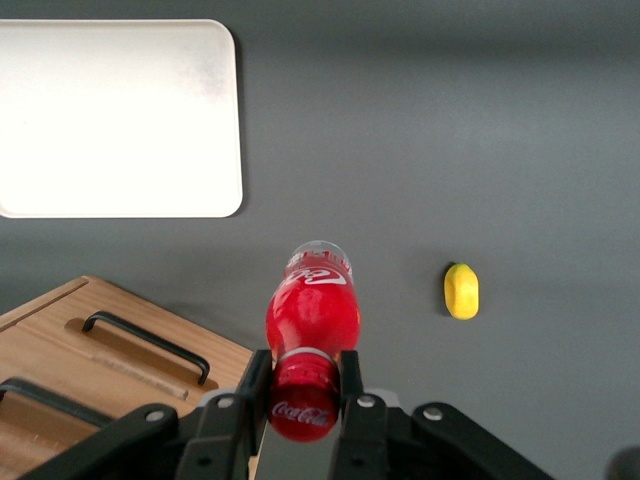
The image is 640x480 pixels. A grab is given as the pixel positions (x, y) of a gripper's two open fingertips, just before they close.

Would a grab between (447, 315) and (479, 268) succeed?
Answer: Yes

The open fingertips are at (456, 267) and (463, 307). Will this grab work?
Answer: No

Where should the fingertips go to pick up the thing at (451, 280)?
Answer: [[435, 294], [483, 287]]

